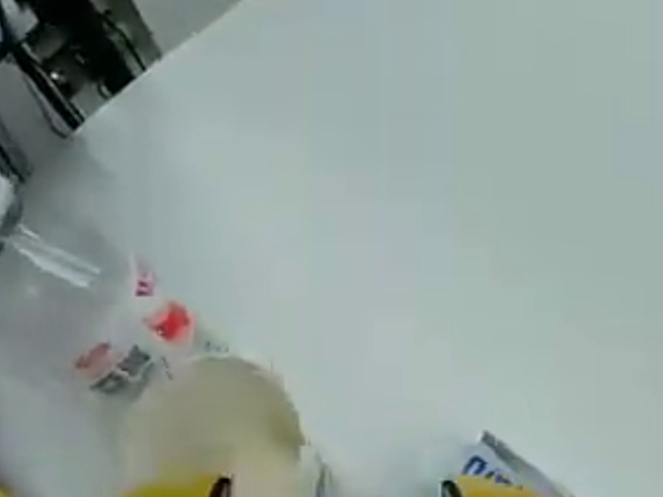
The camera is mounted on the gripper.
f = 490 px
How much further from the lens than the surface at 442,131 is the surface at 183,113? No need to be exact. 8 centimetres
Give the depth of the surface at 318,393 relative to the camera. No need to be exact. 23 centimetres
Does the surface at 507,432 lie beyond 42 centimetres of the camera? Reply YES or NO. NO
